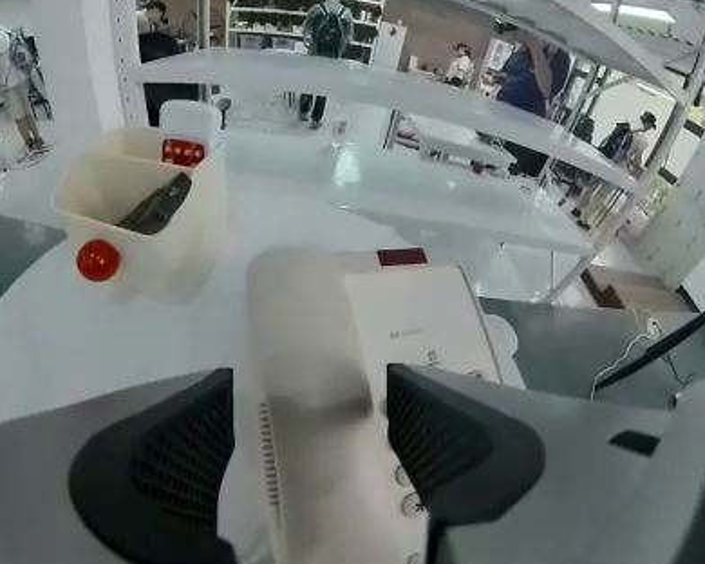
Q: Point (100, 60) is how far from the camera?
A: 39.6 centimetres
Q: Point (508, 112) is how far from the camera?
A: 90.3 centimetres
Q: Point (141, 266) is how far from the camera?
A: 16.9 centimetres
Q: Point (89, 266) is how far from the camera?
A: 13.9 centimetres
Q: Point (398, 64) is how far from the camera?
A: 428.6 centimetres
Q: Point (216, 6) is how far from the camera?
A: 301.4 centimetres
